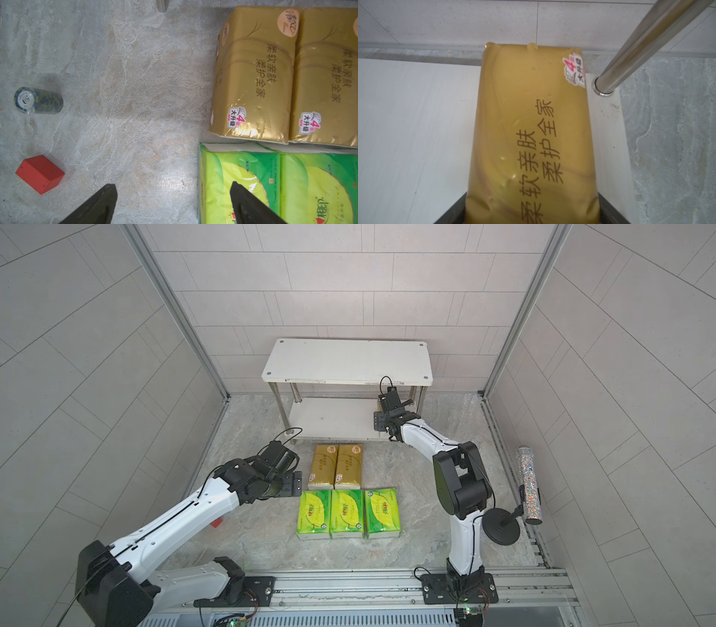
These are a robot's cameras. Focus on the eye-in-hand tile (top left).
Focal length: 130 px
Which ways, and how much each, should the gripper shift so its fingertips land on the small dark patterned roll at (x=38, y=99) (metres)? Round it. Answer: 0.21 m to the left, then 0.02 m up, then 0.12 m forward.
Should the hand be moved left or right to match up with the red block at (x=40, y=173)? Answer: Left.
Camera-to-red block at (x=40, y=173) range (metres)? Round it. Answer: 0.21 m.
